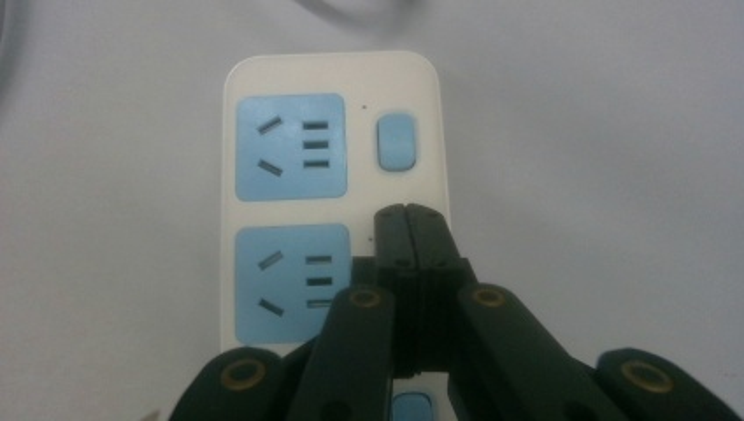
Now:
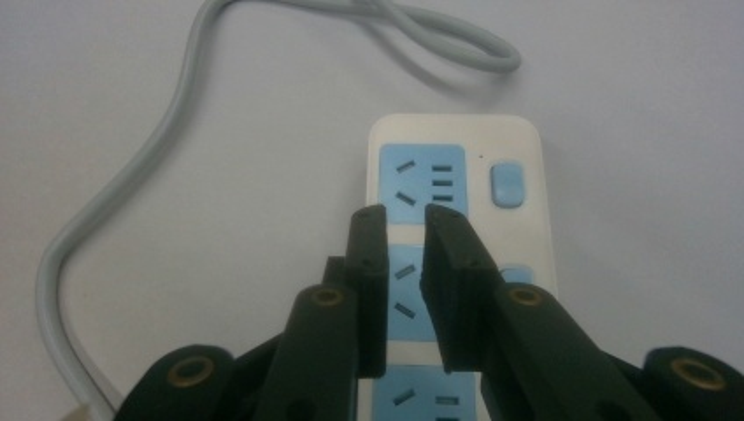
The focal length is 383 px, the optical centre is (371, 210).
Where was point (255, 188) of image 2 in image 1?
[107, 161]
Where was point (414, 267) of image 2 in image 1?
[282, 254]
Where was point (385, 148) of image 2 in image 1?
[244, 103]
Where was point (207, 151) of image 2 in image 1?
[41, 117]
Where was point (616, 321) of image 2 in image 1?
[533, 287]
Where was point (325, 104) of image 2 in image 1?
[189, 46]
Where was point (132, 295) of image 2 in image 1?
out of view
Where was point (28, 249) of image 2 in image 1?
out of view
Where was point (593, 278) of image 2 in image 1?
[510, 240]
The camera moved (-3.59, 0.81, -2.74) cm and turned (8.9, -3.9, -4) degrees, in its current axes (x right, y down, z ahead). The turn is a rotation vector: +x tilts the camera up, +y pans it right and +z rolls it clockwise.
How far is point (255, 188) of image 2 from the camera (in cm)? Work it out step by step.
Match in image 1: (107, 161)
Lens distortion: small
With the camera's turn undone = (107, 161) rotated by (-8.9, 3.9, 4) degrees = (148, 205)
Shift in x = 148 - 255 = -107 px
Pixels from centre = 148 - 371 = -223 px
Depth = (focal length * move right - pixels from centre * move ahead) / shift = (383 * (-3.59) - (-223) * (-2.74)) / (-107) = (-1374.97 - 611.02) / (-107) = -1985.99 / (-107) = 18.6 cm
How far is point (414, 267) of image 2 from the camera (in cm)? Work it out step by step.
Match in image 1: (282, 254)
Lens distortion: small
With the camera's turn undone = (282, 254) rotated by (-8.9, 3.9, 4) degrees = (302, 309)
Shift in x = 302 - 414 = -112 px
Pixels from centre = 302 - 371 = -69 px
Depth = (focal length * move right - pixels from centre * move ahead) / shift = (383 * (-3.59) - (-69) * (-2.74)) / (-112) = (-1374.97 - 189.06) / (-112) = -1564.03 / (-112) = 14.0 cm
